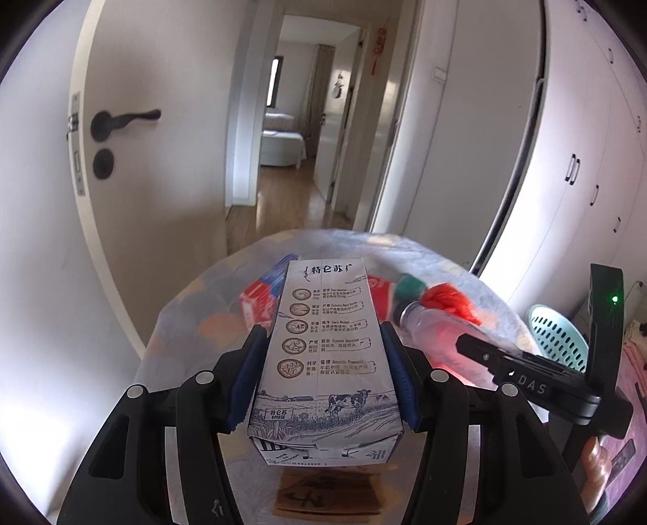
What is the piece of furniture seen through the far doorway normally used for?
Sleeping on
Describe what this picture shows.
A black two-jawed gripper is around a printed carton above a cloth-covered table with other items on it, in a room with white cupboards and an open door leading towards a bedroom.
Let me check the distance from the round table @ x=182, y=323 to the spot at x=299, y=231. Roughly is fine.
roughly 0.27 m
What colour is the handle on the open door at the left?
The door handle is black.
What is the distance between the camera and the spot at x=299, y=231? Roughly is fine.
roughly 0.45 m
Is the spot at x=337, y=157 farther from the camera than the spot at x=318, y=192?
no
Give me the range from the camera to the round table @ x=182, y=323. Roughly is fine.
roughly 0.26 m
